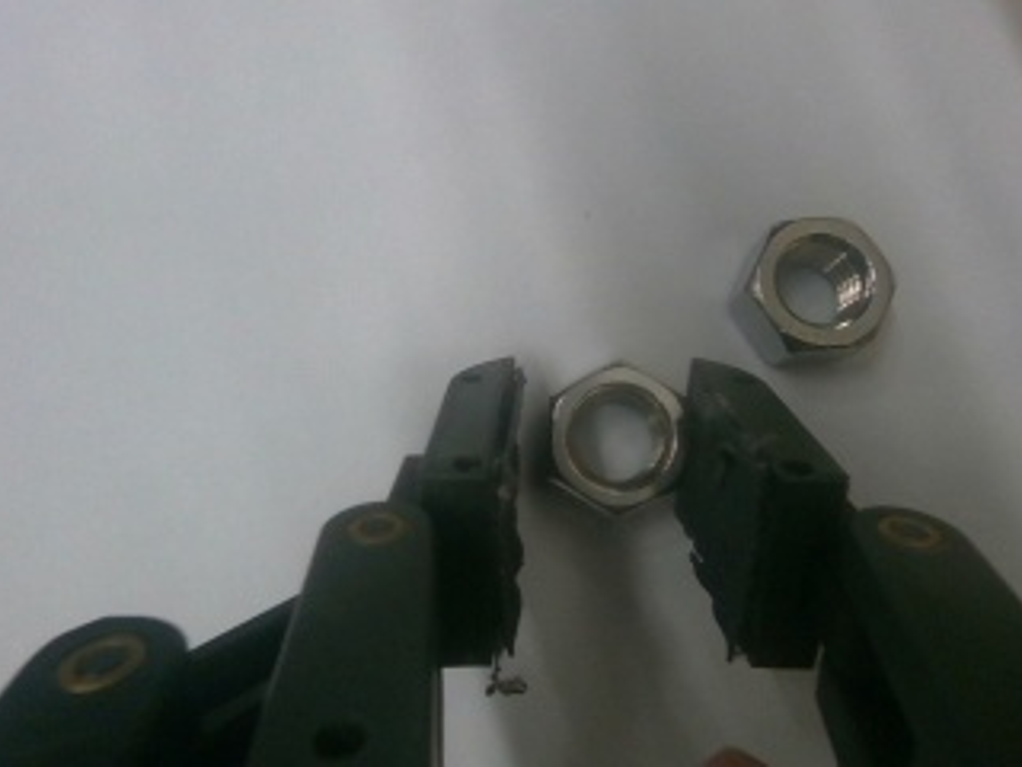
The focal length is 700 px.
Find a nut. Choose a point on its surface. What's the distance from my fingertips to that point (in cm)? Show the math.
Where the fingertips would meet: pixel (587, 423), depth ≈ 11.2 cm
Nut: pixel (822, 250), depth ≈ 10.9 cm
Ahead = object depth − fingertip depth = 10.9 − 11.2 = -0.3 cm
Right of the fingertips ≈ 3.7 cm
Down from the fingertips ≈ -2.7 cm
Total distance = √(ahead² + right² + down²) = √((-0.3)² + 3.7² + (-2.7)²) = 4.6 cm
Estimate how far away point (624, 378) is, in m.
0.091
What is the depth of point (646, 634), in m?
0.108
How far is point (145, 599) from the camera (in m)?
0.110
